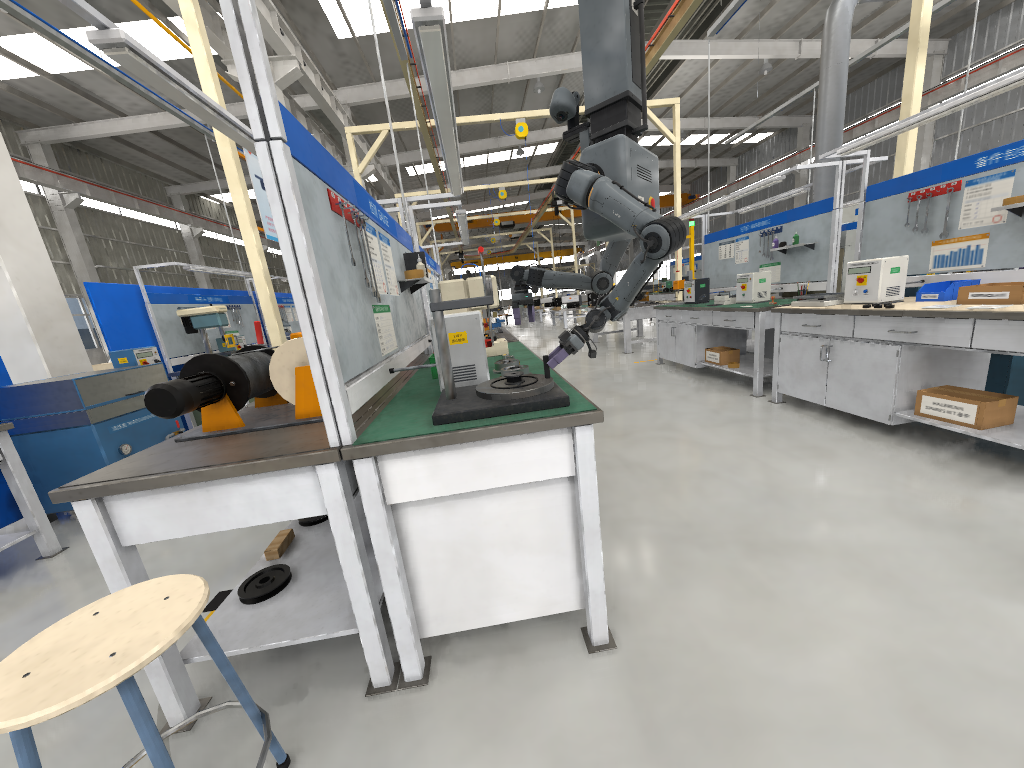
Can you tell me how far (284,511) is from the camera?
3.457 feet

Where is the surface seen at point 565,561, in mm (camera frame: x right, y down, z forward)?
(182, 603, 1231)

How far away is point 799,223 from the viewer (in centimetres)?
356.7

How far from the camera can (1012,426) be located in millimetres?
1982

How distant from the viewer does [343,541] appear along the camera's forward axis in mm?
1070

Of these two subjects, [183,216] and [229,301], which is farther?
[183,216]

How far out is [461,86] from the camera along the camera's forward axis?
13184 mm

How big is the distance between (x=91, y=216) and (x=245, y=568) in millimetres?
21153

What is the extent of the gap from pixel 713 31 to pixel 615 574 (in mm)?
6076

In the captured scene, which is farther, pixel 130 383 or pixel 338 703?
pixel 130 383

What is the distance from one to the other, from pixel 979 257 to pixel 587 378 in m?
3.425

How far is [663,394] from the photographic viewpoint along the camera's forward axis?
3.917 meters

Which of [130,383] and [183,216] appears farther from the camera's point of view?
[183,216]

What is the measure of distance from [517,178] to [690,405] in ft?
85.246

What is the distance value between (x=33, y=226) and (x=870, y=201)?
6.925 metres

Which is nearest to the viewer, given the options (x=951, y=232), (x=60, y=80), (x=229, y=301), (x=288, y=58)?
(x=951, y=232)

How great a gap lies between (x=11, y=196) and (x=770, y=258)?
6933 millimetres

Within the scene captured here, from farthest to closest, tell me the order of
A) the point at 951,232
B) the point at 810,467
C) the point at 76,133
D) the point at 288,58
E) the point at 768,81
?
the point at 768,81, the point at 76,133, the point at 288,58, the point at 951,232, the point at 810,467

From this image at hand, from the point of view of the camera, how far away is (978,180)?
7.533 feet

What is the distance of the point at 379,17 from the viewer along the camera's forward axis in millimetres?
10403

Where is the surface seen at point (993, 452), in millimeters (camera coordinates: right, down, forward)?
(2787, 396, 2096)

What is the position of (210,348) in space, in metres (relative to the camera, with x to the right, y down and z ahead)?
(-3.599, -0.424, 4.323)

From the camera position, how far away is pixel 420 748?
1.018 metres
